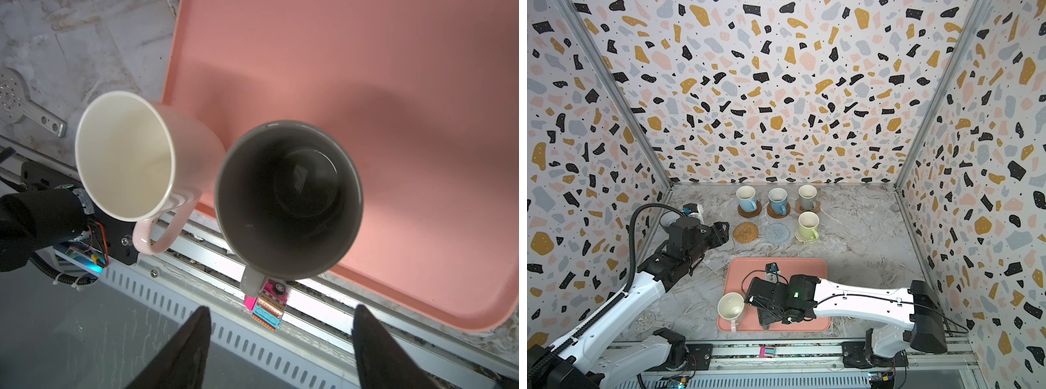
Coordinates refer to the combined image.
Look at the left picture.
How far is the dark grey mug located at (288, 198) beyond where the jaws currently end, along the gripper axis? Roughly 13.9 centimeters ahead of the tips.
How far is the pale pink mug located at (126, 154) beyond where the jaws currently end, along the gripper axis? Roughly 11.6 centimeters ahead of the tips.
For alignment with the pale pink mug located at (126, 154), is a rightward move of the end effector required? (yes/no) no
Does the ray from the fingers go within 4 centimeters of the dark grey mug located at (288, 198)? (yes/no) yes
